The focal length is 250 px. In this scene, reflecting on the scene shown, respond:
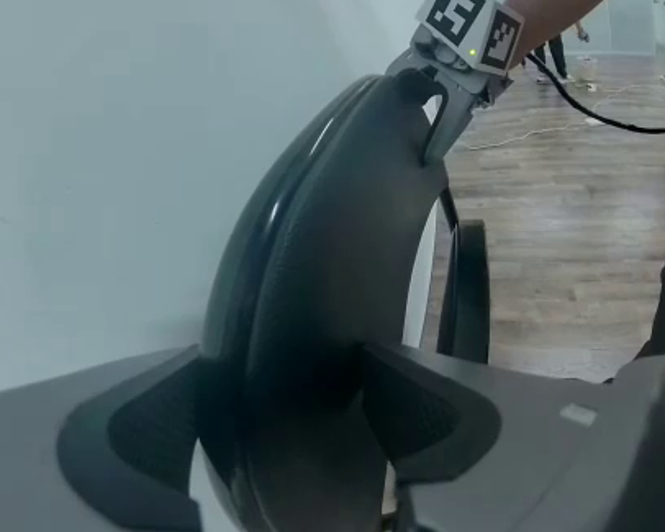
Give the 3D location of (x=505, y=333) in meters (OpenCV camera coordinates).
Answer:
(0.653, 0.265, 0.876)

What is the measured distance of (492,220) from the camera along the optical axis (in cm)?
124.2

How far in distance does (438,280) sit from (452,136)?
0.97m

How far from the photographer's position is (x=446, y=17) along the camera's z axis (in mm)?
160

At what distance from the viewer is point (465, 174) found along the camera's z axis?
1.55m

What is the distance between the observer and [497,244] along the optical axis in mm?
1141

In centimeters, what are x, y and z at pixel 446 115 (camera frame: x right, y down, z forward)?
(13.6, -16.4, 24.5)

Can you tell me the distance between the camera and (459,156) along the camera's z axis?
169.9cm

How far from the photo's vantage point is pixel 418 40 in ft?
0.65

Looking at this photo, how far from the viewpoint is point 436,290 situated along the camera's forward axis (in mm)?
1105

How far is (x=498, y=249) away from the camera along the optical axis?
112.4 cm

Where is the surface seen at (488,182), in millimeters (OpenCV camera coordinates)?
(1001, -487, 1421)

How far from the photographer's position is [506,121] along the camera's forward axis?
179.4 cm
